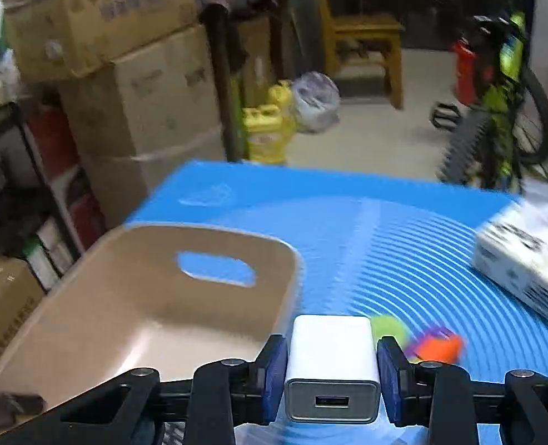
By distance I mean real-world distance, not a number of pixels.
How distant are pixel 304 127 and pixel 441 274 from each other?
1.470 meters

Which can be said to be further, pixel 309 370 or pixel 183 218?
pixel 183 218

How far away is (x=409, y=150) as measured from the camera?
1.627 m

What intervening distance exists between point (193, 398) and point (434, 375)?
5.7cm

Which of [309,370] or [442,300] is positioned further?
[442,300]

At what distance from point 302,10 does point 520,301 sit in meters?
2.086

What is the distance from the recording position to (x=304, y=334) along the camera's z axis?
13.5 cm

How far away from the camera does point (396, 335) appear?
1.192ft

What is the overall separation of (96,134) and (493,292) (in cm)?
100.6

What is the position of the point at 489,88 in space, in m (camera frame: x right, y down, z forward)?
(0.511, -0.339, 0.880)

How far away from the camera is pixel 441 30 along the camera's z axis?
9.028 feet

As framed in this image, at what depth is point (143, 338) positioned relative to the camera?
1.385 feet

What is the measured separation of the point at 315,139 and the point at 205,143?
26.14 inches

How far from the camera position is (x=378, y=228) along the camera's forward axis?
521 mm

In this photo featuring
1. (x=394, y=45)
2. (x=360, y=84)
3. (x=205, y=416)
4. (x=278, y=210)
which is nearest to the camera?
(x=205, y=416)

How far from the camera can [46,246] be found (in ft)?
3.661

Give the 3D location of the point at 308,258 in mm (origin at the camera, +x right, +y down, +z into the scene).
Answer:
(41, 42, 495)

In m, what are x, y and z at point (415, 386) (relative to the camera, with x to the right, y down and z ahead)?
(0.034, 0.040, 0.091)

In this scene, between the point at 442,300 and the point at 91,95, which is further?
the point at 91,95

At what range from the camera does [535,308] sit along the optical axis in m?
0.365

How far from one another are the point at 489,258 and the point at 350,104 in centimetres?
182.7

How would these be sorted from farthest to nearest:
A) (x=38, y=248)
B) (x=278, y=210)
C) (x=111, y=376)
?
(x=38, y=248) > (x=278, y=210) > (x=111, y=376)

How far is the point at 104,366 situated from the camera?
1.239ft
